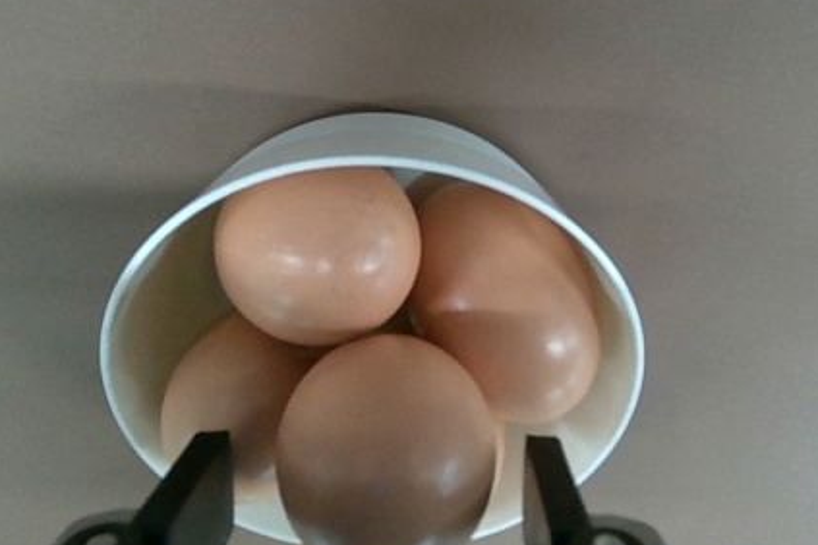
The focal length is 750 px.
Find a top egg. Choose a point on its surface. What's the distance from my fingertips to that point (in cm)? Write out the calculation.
Where the fingertips would meet: at (382, 470), depth ≈ 16.4 cm
Top egg: at (387, 451), depth ≈ 12.9 cm
Forward = object depth − fingertip depth = 12.9 − 16.4 = -3.5 cm
Right of the fingertips ≈ 0.3 cm
Down from the fingertips ≈ -1.6 cm
Distance = √(forward² + right² + down²) = √((-3.5)² + 0.3² + (-1.6)²) = 3.9 cm
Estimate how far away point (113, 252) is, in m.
0.201
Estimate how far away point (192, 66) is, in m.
0.175
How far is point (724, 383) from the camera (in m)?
0.236
